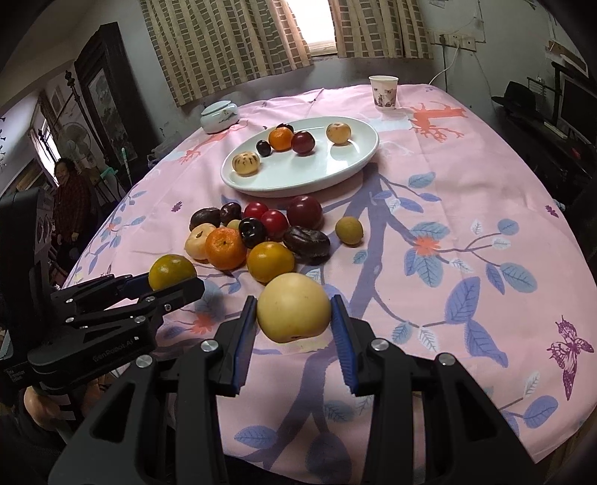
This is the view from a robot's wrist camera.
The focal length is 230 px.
How far apart are the point at 294,211 and the point at 122,298 in real space, point to point? Roughly is fine. -> That's roughly 19 cm.
From this vantage point, how far off is the point at 392,351? Roughly is fine. -> Estimated at 7 cm.
Can you tell how far the point at 122,298 is from the camera? Roughly is fine. -> I'd say 15 cm.
What is the distance between the camera and the point at 369,387? Roughly is fine. -> It's about 6 cm away.
is the point at 207,309 further away than 40 cm from cam
(yes/no) -> no
depth of the point at 127,162 relative to the point at 294,211, how much more
Roughly is fine. -> The point at 127,162 is farther by 116 cm.
How far from the point at 323,440 is the point at 369,387? Roughly is fine. -> 8 cm
Looking at this photo, what's the depth of the point at 323,440? Roughly is fine. -> Roughly 10 cm from the viewpoint.
